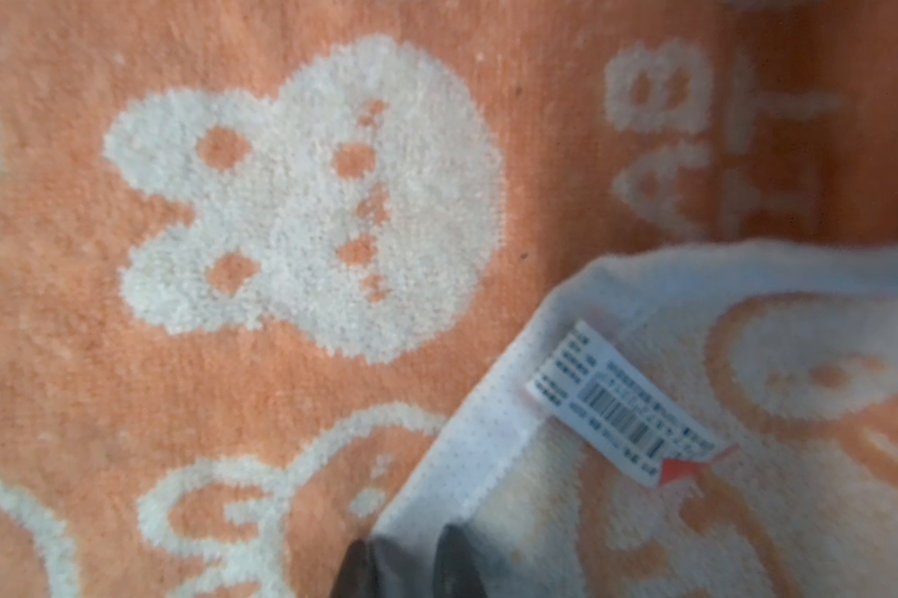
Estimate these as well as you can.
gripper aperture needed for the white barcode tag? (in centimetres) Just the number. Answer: 1.6
